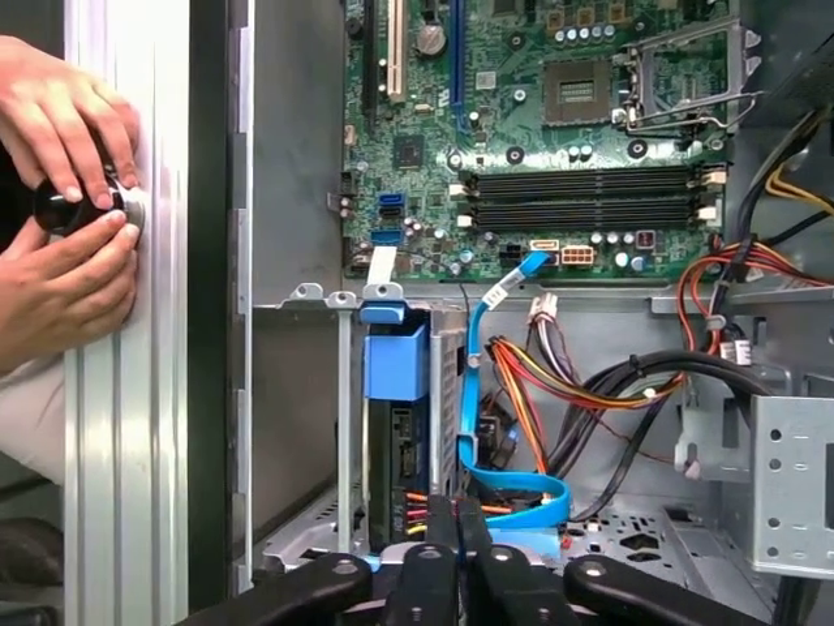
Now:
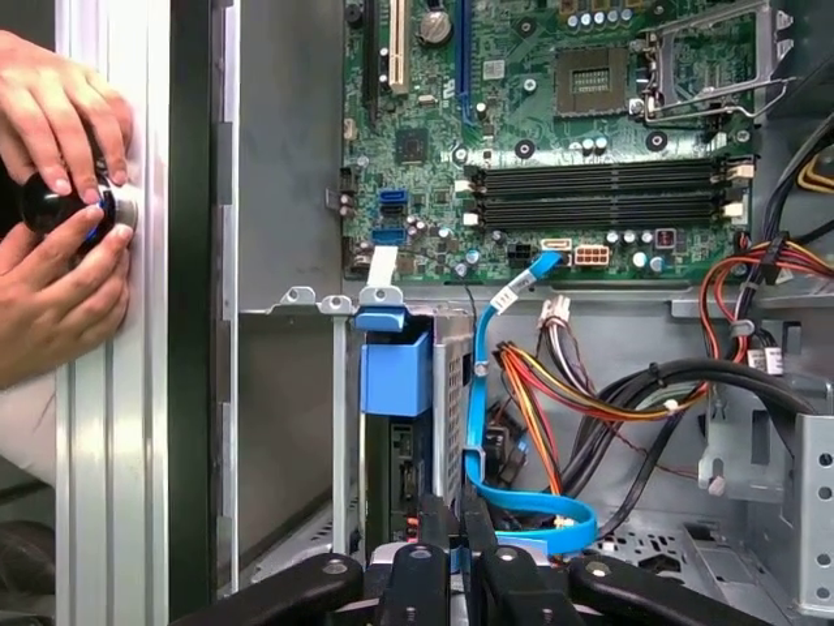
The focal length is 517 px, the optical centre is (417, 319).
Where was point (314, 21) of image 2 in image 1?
[317, 34]
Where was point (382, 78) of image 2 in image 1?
[381, 88]
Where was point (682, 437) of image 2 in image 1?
[661, 425]
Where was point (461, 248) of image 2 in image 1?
[455, 248]
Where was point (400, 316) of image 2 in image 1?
[400, 309]
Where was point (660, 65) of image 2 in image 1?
[640, 78]
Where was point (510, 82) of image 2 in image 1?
[501, 93]
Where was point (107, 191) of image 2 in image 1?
[116, 192]
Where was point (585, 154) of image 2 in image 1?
[571, 160]
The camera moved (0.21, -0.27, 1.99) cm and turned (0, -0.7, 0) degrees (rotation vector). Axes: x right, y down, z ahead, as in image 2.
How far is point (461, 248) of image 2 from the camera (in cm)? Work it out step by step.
In image 1: (455, 248)
Lens distortion: small
Corrected for the turn = (455, 248) rotated by (0, 0.7, 0) degrees = (461, 248)
Shift in x = 461 - 461 = 0 px, too small to triangulate
Depth ≈ 33.1 cm
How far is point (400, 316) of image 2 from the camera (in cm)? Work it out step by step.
In image 1: (400, 309)
Lens distortion: small
Corrected for the turn = (400, 309) rotated by (0, 0.7, 0) degrees = (406, 309)
Shift in y = 309 - 316 = -7 px, too small to triangulate
Depth ≈ 19.3 cm
